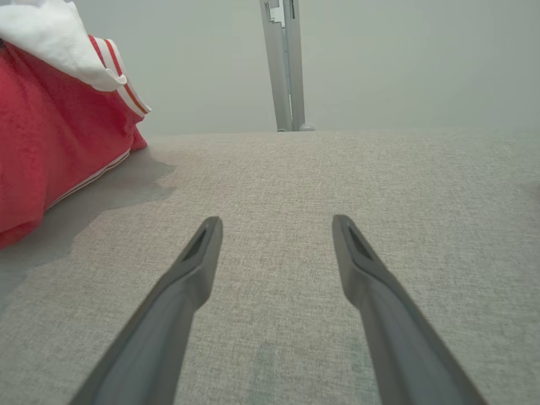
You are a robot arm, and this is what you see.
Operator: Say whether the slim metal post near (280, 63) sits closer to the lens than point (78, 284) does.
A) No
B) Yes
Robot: A
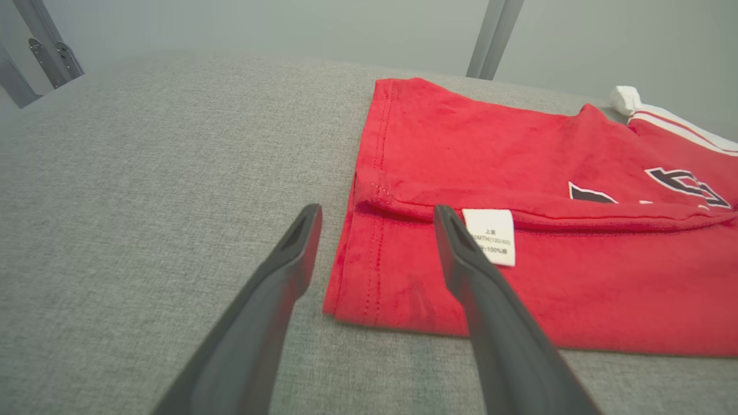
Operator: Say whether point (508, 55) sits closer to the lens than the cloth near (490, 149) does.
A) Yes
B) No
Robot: B
